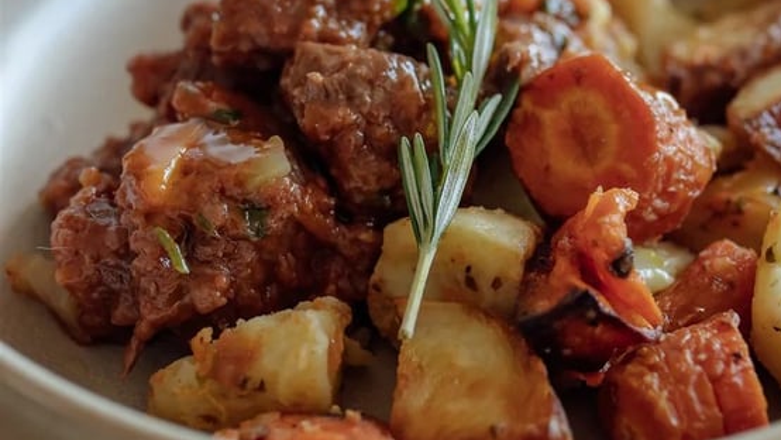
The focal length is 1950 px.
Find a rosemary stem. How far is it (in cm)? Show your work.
Location: (417, 289)
Opposite edges: (402, 340), (430, 243)
Size in the image = √((430 − 402)² + (340 − 243)²) = 101 px
Real size ≈ 1.7 cm
Distance from the camera = focal length × real size ÷ size in the image = 1950 × 1.7 ÷ 101 = 32.8 cm
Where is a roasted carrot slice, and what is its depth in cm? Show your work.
Location: (606, 144)
Opposite edges: (516, 106), (704, 185)
Size in the image = √((704 − 516)² + (185 − 106)²) = 204 px
Real size ≈ 3.8 cm
Distance from the camera = focal length × real size ÷ size in the image = 1950 × 3.8 ÷ 204 = 36.3 cm
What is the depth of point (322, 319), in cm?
34.5
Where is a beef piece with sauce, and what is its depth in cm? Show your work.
Location: (230, 231)
Opposite edges: (117, 203), (374, 260)
Size in the image = √((374 − 117)² + (260 − 203)²) = 263 px
Real size ≈ 4.8 cm
Distance from the camera = focal length × real size ÷ size in the image = 1950 × 4.8 ÷ 263 = 35.6 cm
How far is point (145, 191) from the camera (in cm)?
34.8
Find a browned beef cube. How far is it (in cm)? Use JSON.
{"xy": [306, 4], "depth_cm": 37.5}
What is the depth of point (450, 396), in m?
0.33
